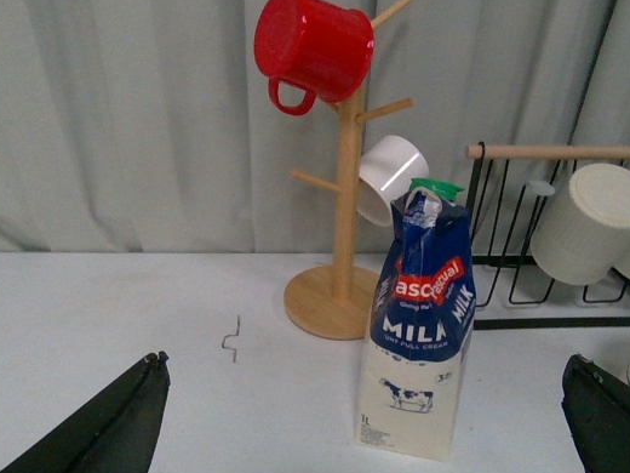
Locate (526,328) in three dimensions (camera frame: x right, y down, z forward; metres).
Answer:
(0.223, 0.097, 0.507)

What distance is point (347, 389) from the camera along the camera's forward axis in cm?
42.9

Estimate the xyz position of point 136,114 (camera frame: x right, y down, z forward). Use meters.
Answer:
(-0.184, -0.125, 0.500)

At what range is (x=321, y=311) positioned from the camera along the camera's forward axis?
506mm

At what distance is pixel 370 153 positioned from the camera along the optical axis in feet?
1.58

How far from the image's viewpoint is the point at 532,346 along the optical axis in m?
0.48

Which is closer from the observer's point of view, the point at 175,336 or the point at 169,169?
the point at 175,336

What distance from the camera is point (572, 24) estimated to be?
0.47 m

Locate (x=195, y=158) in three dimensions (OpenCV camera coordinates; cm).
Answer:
(-13.2, -8.6, 53.8)

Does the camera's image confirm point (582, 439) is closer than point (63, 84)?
Yes

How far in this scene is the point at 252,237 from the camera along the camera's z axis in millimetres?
608

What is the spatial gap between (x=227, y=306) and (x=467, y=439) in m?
0.28

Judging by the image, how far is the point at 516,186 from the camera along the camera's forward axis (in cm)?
54.8

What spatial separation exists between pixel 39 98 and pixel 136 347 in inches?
10.54

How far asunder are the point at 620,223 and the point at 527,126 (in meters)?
0.16

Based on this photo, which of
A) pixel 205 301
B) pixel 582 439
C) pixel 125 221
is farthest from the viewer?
pixel 125 221

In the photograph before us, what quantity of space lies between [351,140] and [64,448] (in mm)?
391

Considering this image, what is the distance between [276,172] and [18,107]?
27.0 centimetres

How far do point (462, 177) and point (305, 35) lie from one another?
0.29 meters

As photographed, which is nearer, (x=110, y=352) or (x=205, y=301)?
(x=110, y=352)

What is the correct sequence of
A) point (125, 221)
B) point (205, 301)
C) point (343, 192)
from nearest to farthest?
point (343, 192)
point (205, 301)
point (125, 221)

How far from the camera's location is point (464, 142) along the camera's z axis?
0.54 m

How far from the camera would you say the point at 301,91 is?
439 mm
